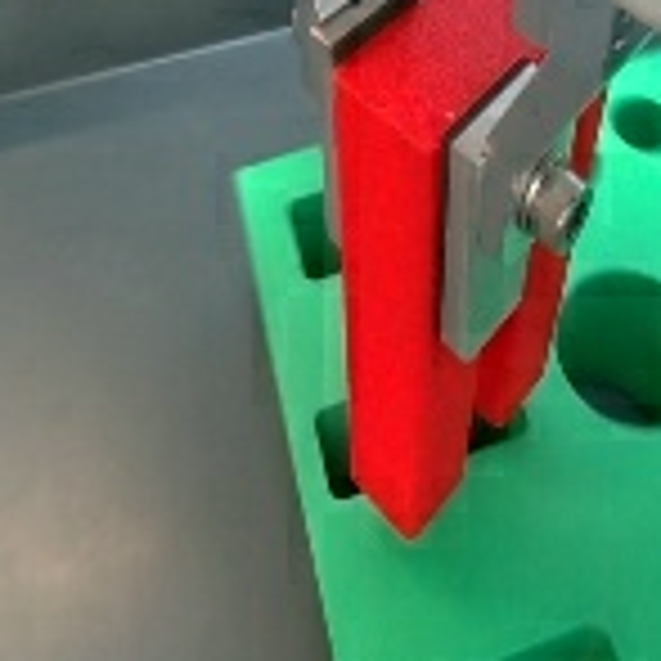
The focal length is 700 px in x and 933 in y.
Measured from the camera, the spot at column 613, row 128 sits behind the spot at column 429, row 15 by 16.1 cm.
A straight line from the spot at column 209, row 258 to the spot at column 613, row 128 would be 18.8 cm long.
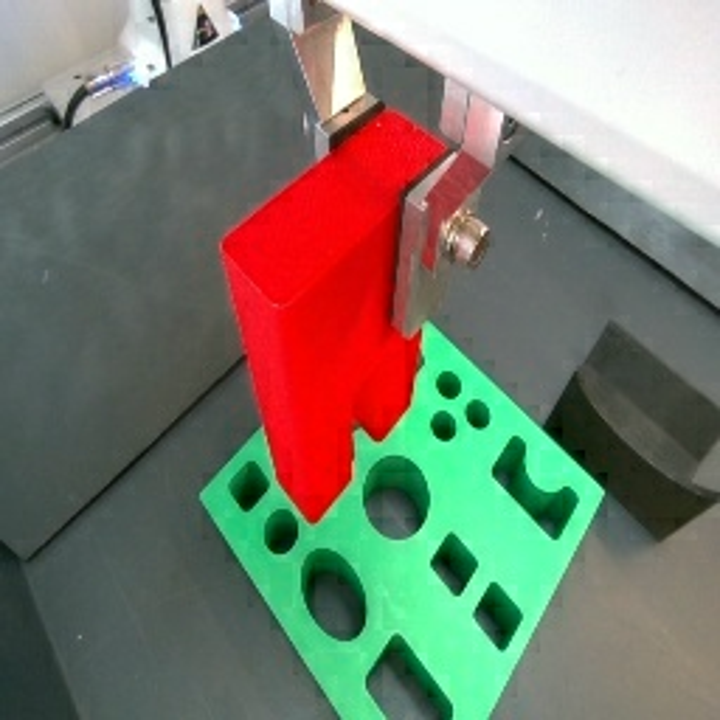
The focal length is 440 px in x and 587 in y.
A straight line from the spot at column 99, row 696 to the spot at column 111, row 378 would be 22.1 cm long.
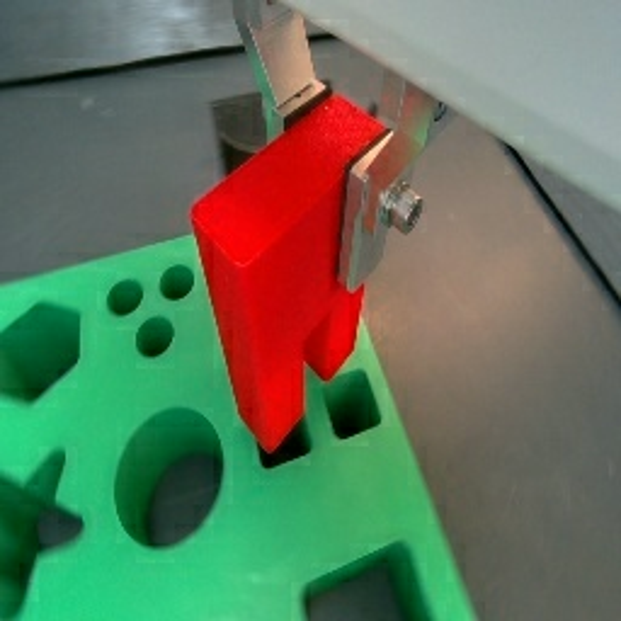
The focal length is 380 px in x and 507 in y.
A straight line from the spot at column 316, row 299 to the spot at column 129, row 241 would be 24.2 cm long.
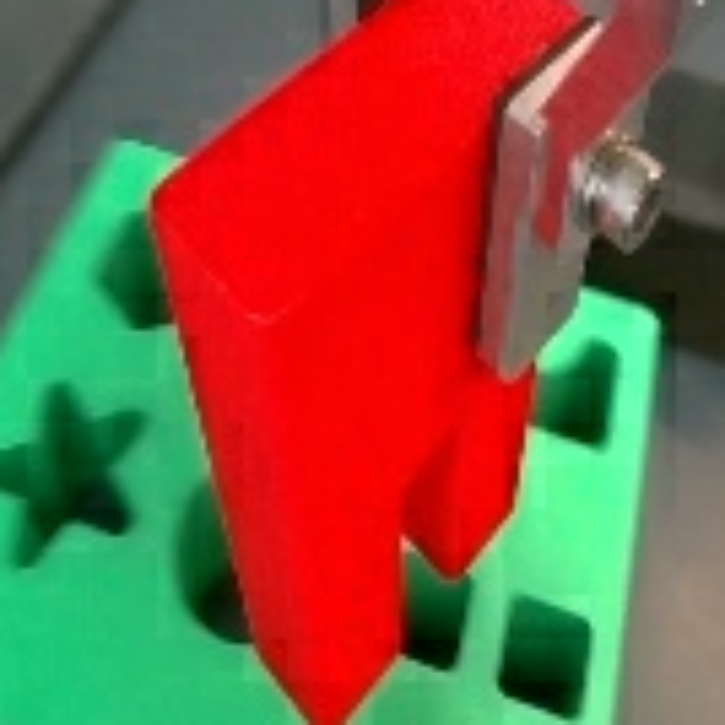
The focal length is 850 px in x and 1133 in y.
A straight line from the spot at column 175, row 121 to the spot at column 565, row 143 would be 36.6 cm long.
